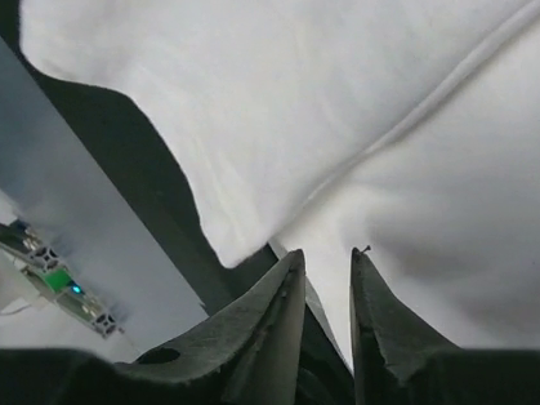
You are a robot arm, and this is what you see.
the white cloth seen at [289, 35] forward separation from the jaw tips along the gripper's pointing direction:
38 mm
